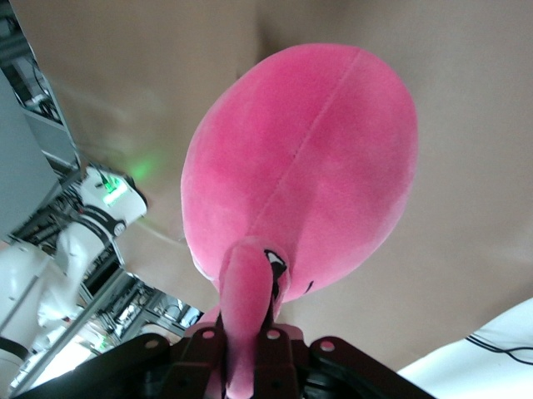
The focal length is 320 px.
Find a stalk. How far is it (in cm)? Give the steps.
Pixel: (241, 316)
Endpoints: (221, 317), (265, 317)
Size in the image = 265 - 221 = 44 px
Real size ≈ 1.8 cm
Depth = focal length * real size / size in the image = 320 * 1.8 / 44 = 13.1 cm
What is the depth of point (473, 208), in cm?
53.7
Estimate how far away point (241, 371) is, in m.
0.118
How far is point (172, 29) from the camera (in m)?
0.527
